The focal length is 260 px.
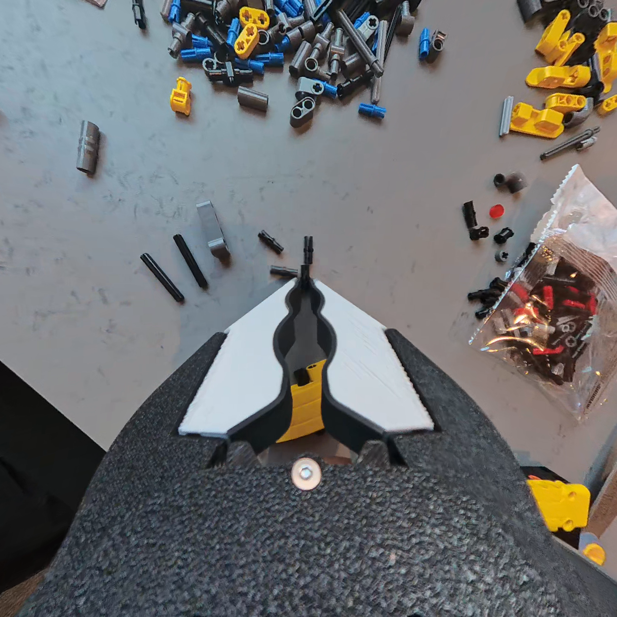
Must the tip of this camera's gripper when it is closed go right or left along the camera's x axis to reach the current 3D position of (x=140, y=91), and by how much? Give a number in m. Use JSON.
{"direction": "left", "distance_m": 0.090}

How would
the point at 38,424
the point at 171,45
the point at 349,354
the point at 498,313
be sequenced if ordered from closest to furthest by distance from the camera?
the point at 349,354
the point at 171,45
the point at 498,313
the point at 38,424

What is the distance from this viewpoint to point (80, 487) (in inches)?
8.65

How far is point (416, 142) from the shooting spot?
161 millimetres

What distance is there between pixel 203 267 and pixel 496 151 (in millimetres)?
198

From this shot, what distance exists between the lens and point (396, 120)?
159mm

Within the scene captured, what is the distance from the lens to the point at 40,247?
13.6 centimetres

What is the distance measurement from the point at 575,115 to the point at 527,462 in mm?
231

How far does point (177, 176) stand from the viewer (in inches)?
5.67

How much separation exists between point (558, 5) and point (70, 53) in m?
0.287

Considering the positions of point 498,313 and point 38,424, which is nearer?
point 498,313

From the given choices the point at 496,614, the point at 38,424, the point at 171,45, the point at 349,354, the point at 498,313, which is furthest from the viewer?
the point at 38,424

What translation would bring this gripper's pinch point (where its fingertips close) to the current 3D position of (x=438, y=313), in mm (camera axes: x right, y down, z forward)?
(84, 17, 14)

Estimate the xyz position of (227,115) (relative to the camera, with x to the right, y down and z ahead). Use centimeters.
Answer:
(-4.6, -10.9, 14.6)

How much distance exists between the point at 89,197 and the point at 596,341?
318 millimetres

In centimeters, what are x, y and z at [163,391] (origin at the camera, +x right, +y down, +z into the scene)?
(-4.1, 2.3, 7.3)

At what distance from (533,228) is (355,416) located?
192 millimetres

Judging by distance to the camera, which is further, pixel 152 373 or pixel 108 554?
pixel 152 373

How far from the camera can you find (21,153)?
0.438ft

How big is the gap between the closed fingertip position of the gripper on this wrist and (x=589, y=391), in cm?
20.0

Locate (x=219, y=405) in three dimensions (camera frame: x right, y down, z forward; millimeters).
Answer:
(-24, 26, 69)

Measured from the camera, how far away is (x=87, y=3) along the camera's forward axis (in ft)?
0.441

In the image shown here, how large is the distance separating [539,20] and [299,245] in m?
0.214

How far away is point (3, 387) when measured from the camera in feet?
0.709

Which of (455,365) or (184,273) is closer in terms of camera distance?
(184,273)

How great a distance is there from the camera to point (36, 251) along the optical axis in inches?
5.36

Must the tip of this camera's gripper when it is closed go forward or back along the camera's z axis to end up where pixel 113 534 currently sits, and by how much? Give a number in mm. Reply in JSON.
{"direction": "back", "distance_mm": 109}
